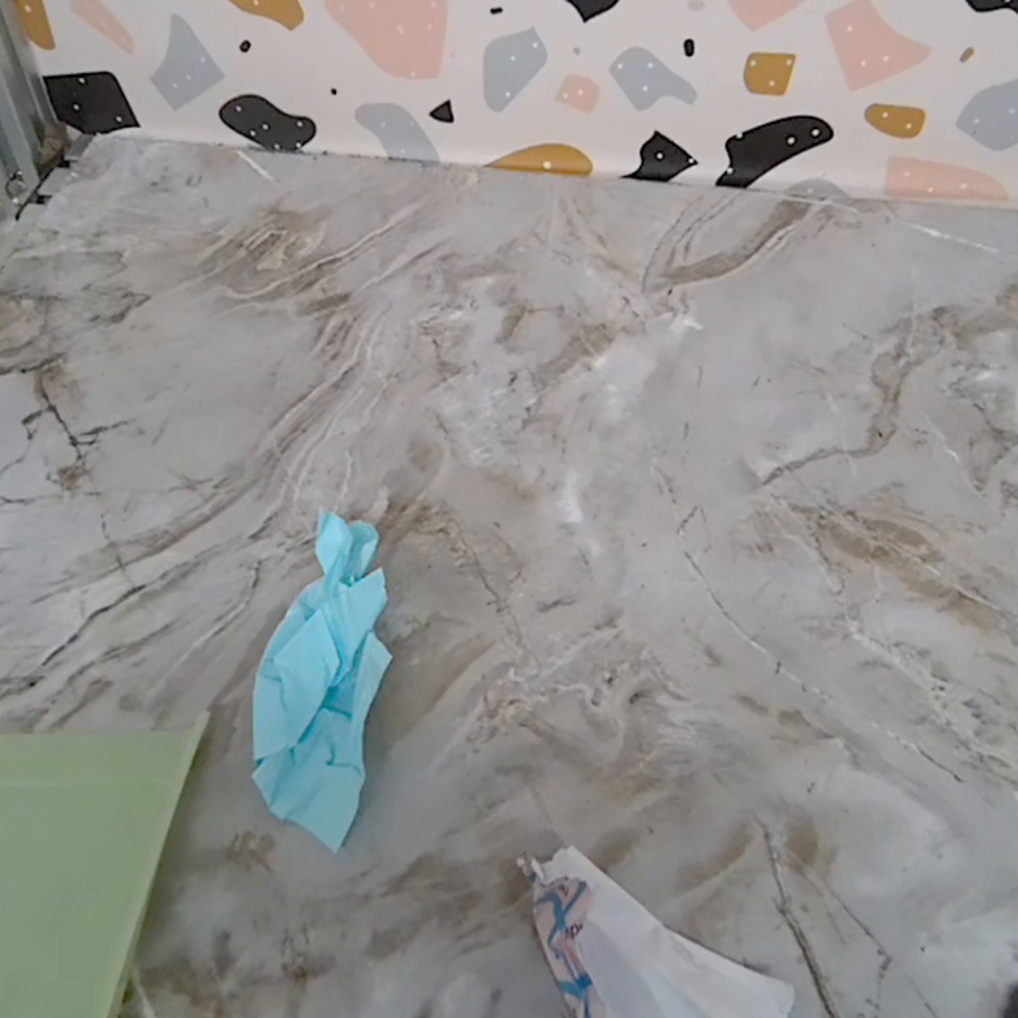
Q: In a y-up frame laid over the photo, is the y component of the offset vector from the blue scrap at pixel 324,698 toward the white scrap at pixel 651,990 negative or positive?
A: negative
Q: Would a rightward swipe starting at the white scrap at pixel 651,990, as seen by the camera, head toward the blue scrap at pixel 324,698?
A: no
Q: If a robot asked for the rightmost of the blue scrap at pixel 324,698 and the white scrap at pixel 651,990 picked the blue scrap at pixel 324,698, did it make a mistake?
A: yes
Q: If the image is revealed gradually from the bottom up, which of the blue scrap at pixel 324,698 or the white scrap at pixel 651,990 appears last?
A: the blue scrap
